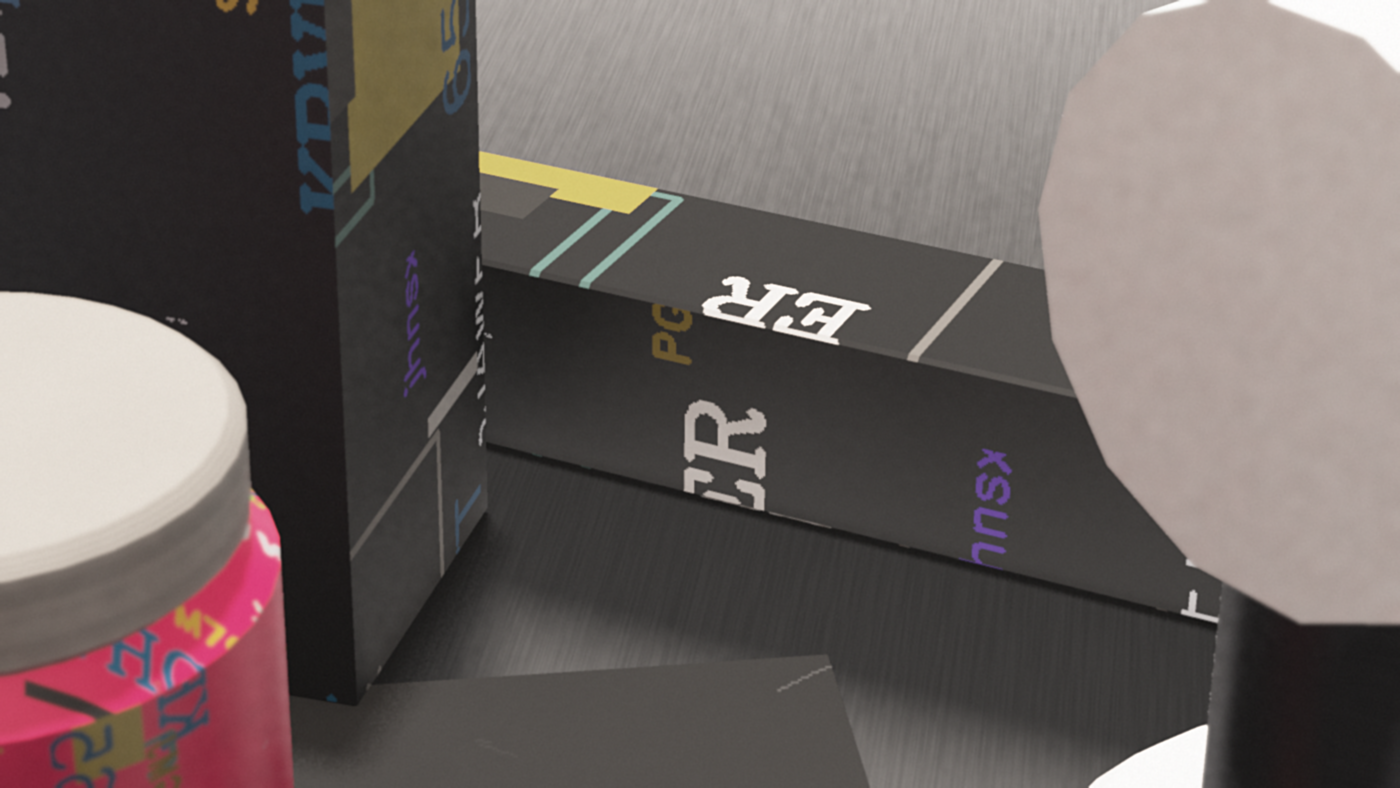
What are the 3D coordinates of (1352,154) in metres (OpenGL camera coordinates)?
(0.067, 0.025, -0.331)

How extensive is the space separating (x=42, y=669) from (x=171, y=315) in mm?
146

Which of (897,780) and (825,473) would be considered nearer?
(897,780)

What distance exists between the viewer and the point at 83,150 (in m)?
0.475

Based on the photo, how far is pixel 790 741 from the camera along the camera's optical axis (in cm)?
50.4

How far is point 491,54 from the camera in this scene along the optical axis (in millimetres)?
748

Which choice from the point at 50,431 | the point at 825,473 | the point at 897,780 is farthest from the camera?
the point at 825,473

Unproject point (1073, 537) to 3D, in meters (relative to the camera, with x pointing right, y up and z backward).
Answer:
(0.063, -0.024, -0.539)

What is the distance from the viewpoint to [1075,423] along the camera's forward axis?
530mm

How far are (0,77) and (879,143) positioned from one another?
0.274m

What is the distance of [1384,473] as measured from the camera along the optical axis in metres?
0.341

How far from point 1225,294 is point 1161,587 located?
19.1cm

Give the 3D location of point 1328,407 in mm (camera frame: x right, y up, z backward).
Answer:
(67, -1, -345)

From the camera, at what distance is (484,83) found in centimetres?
73.3

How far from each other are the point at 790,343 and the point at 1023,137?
179mm

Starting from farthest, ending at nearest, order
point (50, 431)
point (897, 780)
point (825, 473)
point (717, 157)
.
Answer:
point (717, 157), point (825, 473), point (897, 780), point (50, 431)

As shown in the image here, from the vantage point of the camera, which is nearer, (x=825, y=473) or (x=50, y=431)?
(x=50, y=431)

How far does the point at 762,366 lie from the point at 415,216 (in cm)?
7.6

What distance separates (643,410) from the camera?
0.567 m

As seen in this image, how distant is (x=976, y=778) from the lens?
496 mm

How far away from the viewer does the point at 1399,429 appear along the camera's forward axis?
0.338 m

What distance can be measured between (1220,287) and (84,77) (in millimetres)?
191

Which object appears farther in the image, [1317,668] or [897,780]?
[897,780]
